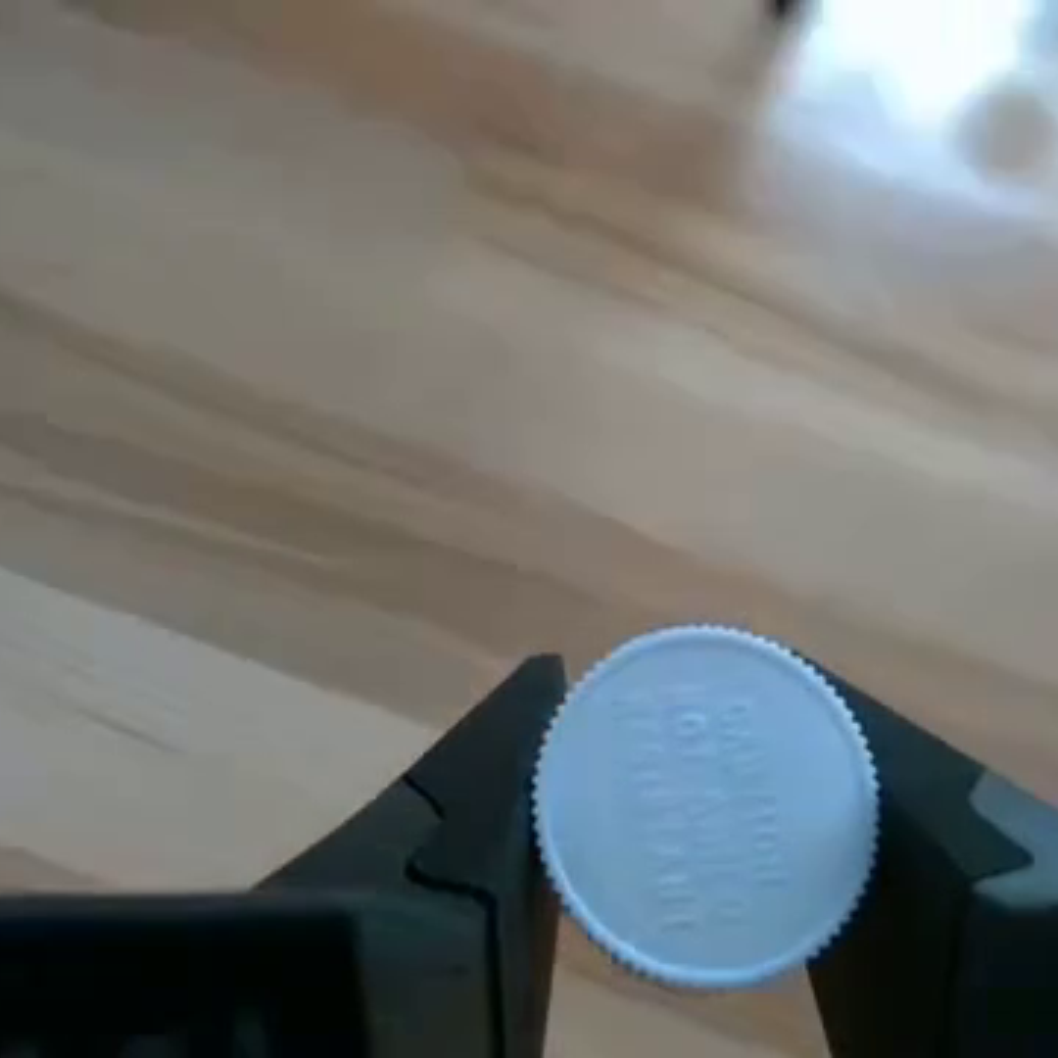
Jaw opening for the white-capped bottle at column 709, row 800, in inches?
1.0 inches
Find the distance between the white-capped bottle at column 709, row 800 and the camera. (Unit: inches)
2.8 inches
